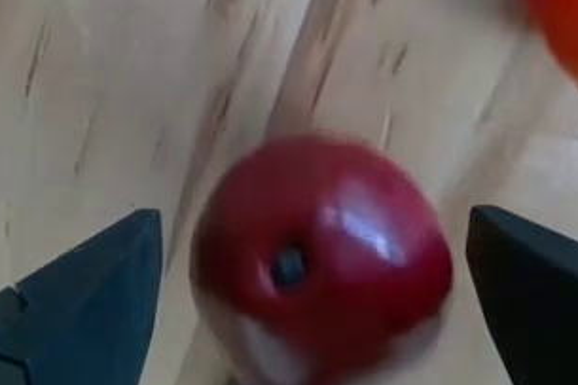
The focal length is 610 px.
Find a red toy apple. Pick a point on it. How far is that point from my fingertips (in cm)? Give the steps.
Where the fingertips would meet: at (326, 227), depth ~ 10.9 cm
Red toy apple: at (317, 264), depth ~ 9.3 cm
Ahead = object depth - fingertip depth = 9.3 - 10.9 = -1.6 cm
Right of the fingertips ~ -0.3 cm
Down from the fingertips ~ 0.3 cm
Total distance = sqrt(ahead**2 + right**2 + down**2) = sqrt((-1.6)**2 + (-0.3)**2 + 0.3**2) = 1.7 cm
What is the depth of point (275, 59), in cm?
11.7
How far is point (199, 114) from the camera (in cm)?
12.0
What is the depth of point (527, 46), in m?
0.125
